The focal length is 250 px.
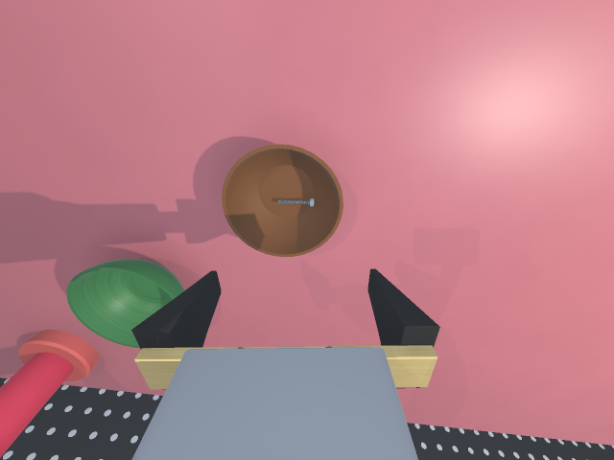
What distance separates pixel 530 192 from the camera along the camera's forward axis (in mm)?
233

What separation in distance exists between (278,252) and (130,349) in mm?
301

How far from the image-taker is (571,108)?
0.199 metres

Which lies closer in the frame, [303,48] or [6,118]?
[303,48]

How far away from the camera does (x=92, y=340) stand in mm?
345

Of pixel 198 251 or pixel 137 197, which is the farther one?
pixel 198 251

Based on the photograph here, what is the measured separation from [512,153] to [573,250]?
145mm

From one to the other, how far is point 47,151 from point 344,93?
0.267 m

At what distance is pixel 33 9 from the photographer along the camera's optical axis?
0.173 meters

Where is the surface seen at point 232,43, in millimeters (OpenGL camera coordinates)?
(-55, 138, -181)

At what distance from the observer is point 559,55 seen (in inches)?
7.16

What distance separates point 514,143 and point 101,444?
0.737 metres

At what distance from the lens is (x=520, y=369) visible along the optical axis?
14.31 inches

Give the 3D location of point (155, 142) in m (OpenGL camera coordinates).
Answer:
(-0.132, 0.077, -0.215)

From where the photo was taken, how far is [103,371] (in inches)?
14.94

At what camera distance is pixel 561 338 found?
33.0 cm
